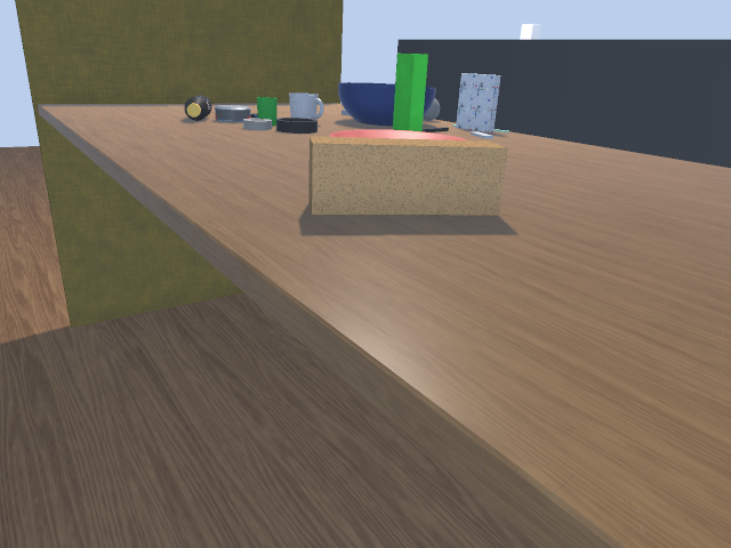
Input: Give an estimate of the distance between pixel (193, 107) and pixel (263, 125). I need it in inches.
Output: approx. 7.7 inches
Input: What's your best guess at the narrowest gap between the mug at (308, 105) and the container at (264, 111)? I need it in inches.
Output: approx. 2.5 inches
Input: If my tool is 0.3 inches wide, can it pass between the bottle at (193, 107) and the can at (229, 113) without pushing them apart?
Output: yes
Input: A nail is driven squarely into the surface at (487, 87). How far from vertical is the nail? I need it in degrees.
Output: approx. 90°
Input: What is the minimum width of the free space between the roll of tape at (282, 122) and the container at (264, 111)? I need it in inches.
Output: approx. 1.7 inches
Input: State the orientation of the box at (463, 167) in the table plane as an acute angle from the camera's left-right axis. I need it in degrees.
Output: approx. 9°
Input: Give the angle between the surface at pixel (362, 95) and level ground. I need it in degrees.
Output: approx. 82°
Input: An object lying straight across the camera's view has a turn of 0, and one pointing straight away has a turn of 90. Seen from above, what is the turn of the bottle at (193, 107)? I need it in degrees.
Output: approx. 82°
